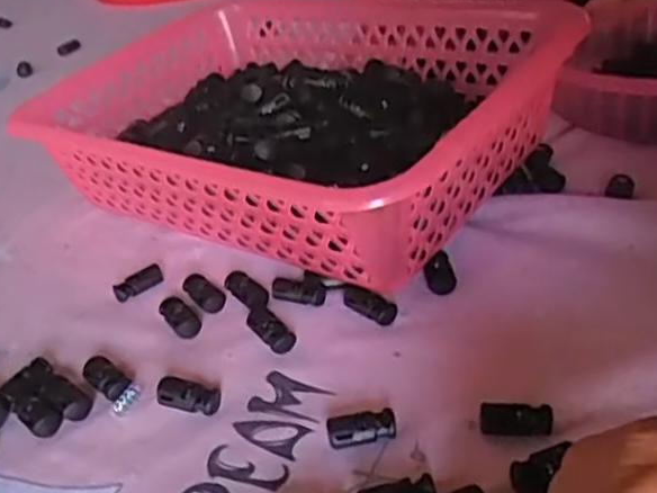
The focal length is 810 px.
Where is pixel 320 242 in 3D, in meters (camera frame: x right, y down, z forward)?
(-0.004, -0.002, 0.382)

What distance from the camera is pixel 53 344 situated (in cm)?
40.2

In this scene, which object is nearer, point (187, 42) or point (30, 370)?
point (30, 370)

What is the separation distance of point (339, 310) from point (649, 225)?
0.538ft

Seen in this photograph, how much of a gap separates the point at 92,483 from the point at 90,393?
51 millimetres

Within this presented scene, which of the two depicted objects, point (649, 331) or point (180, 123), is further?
point (180, 123)

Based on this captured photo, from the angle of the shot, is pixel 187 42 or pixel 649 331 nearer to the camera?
pixel 649 331

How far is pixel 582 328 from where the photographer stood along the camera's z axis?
36.8 cm

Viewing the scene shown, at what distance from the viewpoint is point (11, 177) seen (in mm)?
576

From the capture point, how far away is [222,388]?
361 mm

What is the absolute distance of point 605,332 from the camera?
0.366 m

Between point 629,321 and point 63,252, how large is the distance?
31.5 centimetres

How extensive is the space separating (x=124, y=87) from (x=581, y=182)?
0.302 metres

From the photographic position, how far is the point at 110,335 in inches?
15.86

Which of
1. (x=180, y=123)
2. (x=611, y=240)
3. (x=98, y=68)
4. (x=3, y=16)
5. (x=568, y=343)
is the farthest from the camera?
(x=3, y=16)

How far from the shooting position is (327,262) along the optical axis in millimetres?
394

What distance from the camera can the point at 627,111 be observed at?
0.497 m

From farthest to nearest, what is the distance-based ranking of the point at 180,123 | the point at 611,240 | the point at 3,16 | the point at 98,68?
the point at 3,16 → the point at 98,68 → the point at 180,123 → the point at 611,240

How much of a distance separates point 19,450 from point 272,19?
1.129ft

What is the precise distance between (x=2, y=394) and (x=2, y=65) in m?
0.519

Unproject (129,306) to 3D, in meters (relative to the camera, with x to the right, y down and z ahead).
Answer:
(-0.105, 0.032, 0.424)

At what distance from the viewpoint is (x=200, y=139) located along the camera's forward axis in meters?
0.437

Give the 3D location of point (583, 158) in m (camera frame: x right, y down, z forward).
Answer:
(0.156, -0.054, 0.502)
